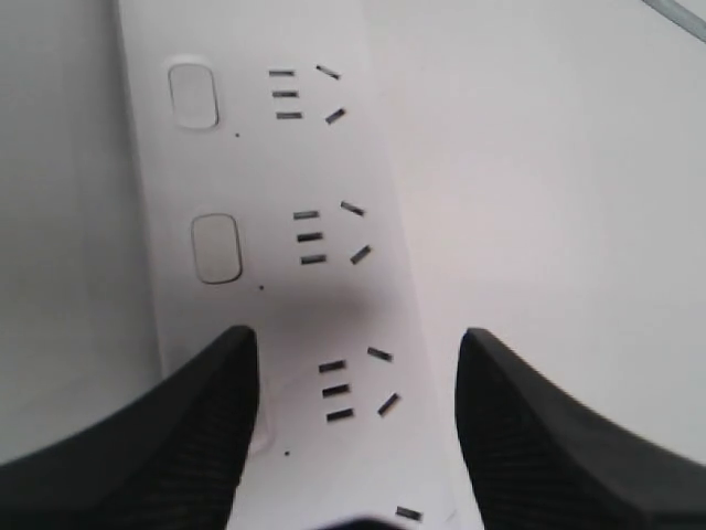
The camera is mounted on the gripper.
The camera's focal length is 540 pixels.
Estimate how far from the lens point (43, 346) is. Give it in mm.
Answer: 155 millimetres.
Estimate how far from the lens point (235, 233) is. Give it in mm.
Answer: 146 millimetres.
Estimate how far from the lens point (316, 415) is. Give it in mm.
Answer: 146 millimetres.
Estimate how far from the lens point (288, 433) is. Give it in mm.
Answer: 143 millimetres.
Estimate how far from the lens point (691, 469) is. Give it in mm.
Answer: 65 millimetres.
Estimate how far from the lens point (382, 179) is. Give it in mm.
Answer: 165 millimetres.
